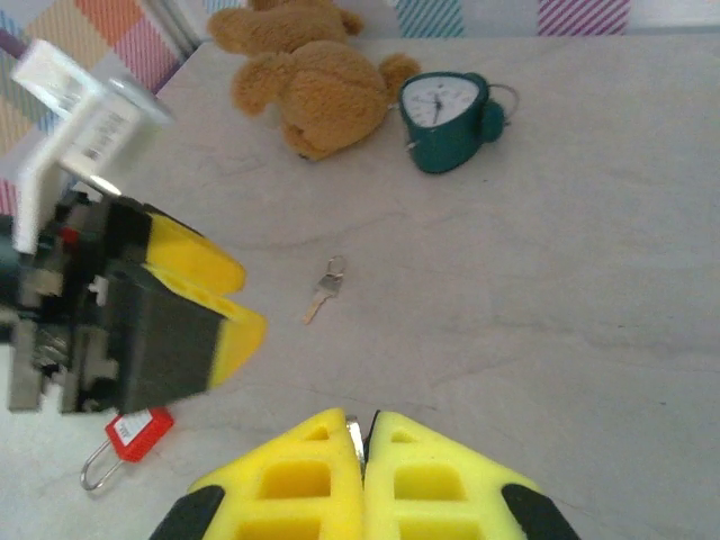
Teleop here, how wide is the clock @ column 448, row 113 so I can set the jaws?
~9.0 centimeters
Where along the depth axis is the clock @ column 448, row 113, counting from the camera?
~39.2 centimeters
